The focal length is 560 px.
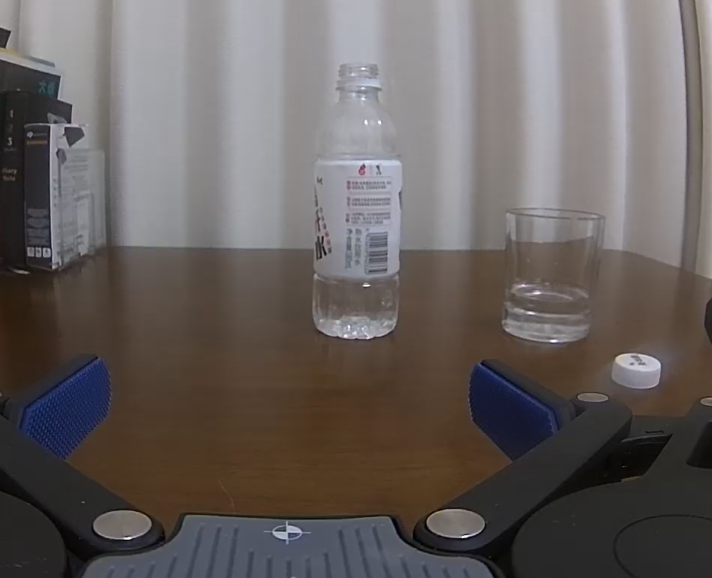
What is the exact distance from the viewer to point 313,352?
349mm

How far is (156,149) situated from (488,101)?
0.459m

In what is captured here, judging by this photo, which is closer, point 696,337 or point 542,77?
point 696,337

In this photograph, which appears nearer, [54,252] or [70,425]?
[70,425]

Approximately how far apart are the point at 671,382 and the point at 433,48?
0.572 metres

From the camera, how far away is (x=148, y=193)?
0.694 metres

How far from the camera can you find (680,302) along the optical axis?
47.0 centimetres

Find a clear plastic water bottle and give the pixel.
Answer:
[356,205]

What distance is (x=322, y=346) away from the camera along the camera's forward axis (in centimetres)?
36.3

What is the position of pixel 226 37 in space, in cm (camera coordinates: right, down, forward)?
(-16.0, -31.9, 65.3)

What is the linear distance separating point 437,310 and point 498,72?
443mm

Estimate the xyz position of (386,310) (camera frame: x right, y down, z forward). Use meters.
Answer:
(0.020, 0.015, 0.375)

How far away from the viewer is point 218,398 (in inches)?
10.87

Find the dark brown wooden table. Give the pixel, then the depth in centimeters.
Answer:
[228,322], 40.1 centimeters

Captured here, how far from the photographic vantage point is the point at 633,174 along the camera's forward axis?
0.773 metres

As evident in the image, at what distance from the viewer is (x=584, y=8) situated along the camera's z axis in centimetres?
70.3

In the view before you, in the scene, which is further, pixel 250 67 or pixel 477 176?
pixel 477 176

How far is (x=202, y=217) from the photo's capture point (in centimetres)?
72.5

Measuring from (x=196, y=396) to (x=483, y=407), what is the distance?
18.6 cm
